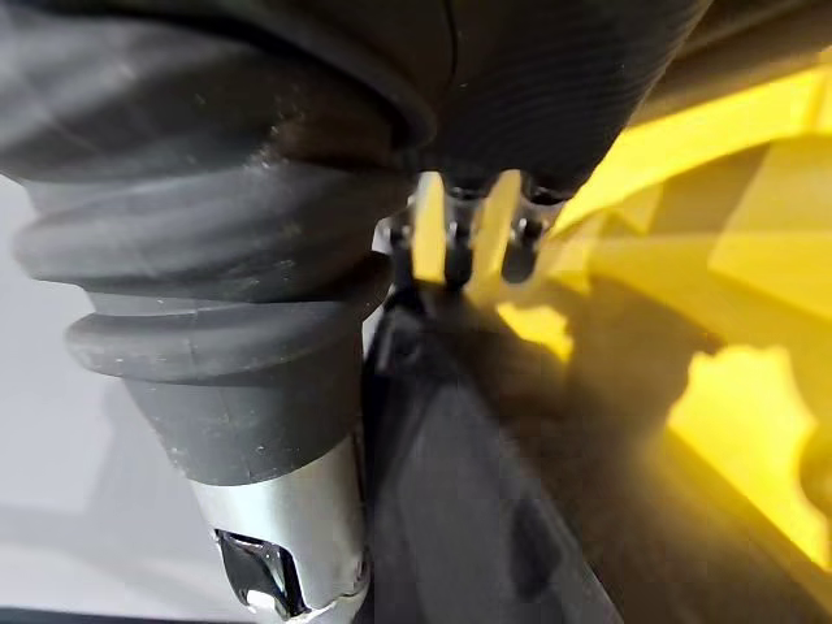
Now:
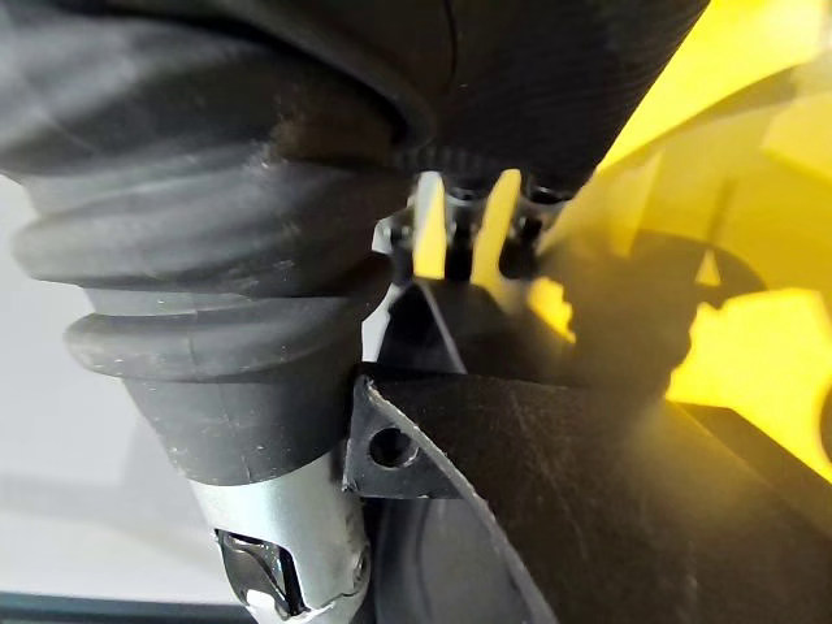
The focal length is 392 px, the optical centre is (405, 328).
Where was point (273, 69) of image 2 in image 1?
on the gripper
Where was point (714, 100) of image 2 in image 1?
[595, 206]
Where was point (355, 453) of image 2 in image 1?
moved
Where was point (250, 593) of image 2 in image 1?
on the gripper
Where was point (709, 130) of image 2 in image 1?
[591, 226]
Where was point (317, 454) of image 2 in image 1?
on the gripper
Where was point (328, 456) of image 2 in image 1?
on the gripper
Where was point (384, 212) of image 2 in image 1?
on the gripper
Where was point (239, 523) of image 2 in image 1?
on the gripper
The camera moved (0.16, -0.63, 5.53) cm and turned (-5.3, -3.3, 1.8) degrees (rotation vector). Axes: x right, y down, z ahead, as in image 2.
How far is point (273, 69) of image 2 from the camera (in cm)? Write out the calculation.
In image 1: it moves with the camera, so can't triangulate
Depth ≈ 4.0 cm
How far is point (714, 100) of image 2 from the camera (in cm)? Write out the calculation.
In image 1: (595, 206)
Lens distortion: small
Corrected for the turn = (595, 206) rotated by (5.3, 3.3, -1.8) degrees = (626, 154)
Parallax in x = 626 - 714 = -88 px
Pixels from centre = 626 - 405 = 221 px
Depth = (focal length * move right - pixels from centre * move ahead) / parallax = (392 * 0.16 - 221 * 5.53) / (-88) = (62.72 - 1222.13) / (-88) = -1159.41 / (-88) = 13.2 cm
